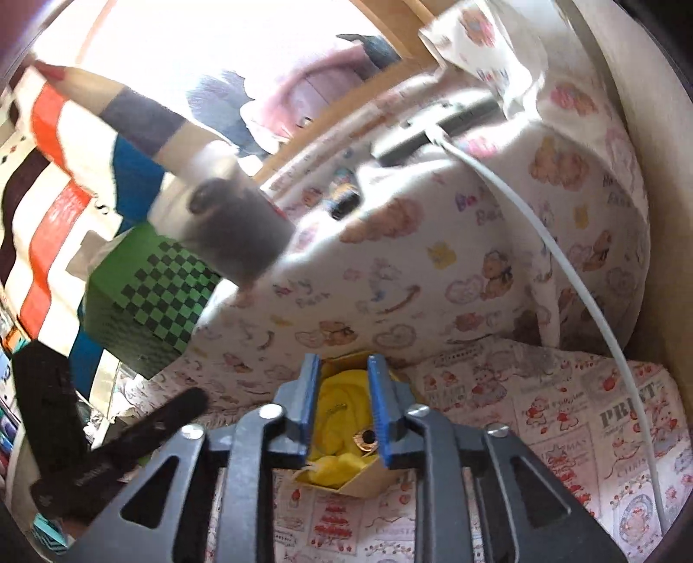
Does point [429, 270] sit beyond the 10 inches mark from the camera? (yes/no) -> No
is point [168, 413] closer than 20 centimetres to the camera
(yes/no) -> Yes
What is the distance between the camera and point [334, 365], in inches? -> About 9.5 inches
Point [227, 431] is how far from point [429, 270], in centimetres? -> About 13.6 centimetres
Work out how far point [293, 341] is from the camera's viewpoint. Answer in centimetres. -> About 22.9 centimetres
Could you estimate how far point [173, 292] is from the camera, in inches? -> About 9.8 inches
